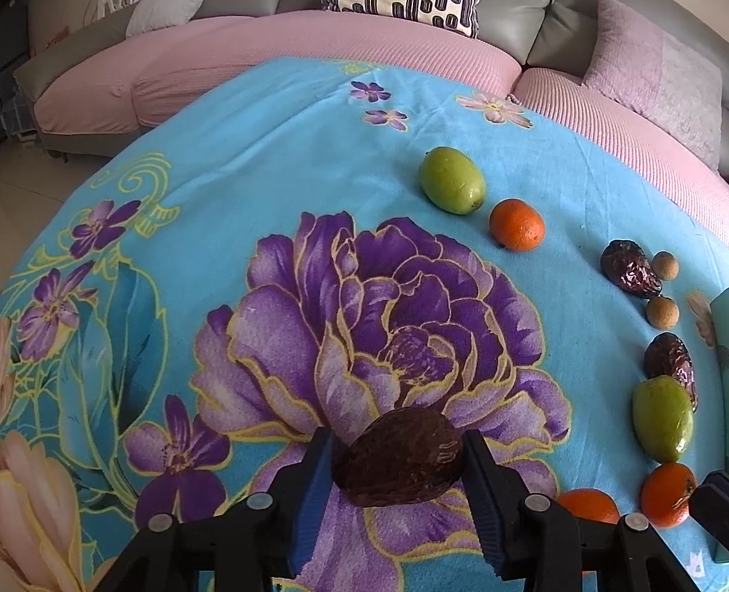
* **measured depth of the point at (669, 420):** 111 mm.
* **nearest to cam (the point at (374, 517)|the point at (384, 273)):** The point at (374, 517).
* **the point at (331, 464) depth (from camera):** 106 mm.
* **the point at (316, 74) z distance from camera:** 320 mm.
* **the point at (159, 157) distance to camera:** 214 mm.
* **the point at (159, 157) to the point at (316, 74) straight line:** 199 mm.
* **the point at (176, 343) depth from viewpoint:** 140 mm.
